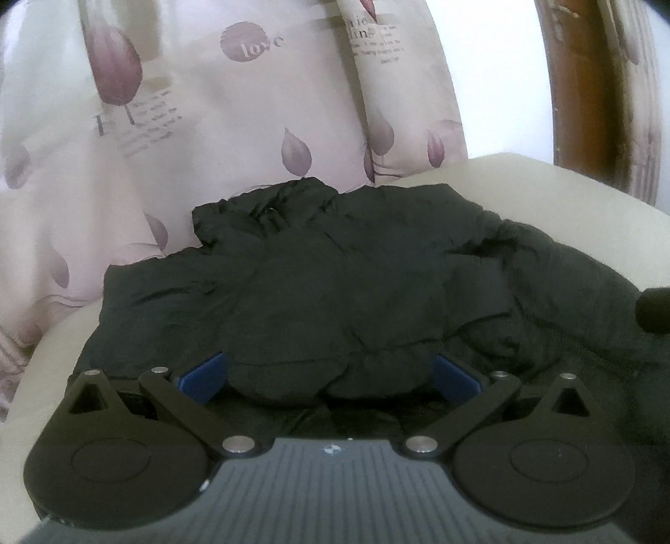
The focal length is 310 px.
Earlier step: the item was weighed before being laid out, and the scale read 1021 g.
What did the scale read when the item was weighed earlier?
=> 1021 g
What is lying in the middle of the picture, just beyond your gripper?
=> a black puffy jacket
Where along the depth axis is the cream table at column 565, row 201, counting from the camera (m)? Format: JSON
=> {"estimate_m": 0.398}
Can you tell how far the black puffy jacket at column 356, row 285 is from the camera (m)? Format: JSON
=> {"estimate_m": 0.282}
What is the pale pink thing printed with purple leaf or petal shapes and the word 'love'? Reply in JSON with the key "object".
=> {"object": "curtain"}
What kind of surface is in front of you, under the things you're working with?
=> It is a smooth, cream-coloured tabletop.
